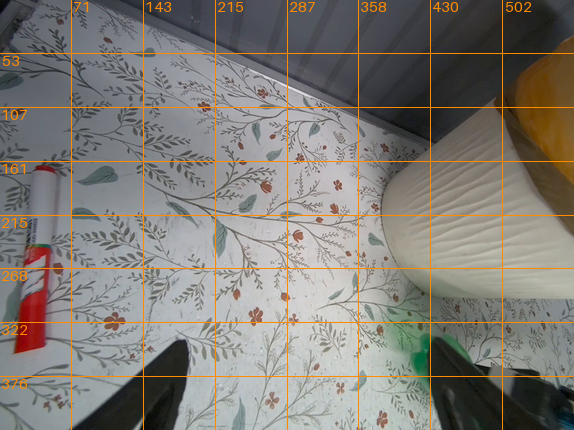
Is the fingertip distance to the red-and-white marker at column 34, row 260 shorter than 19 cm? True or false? false
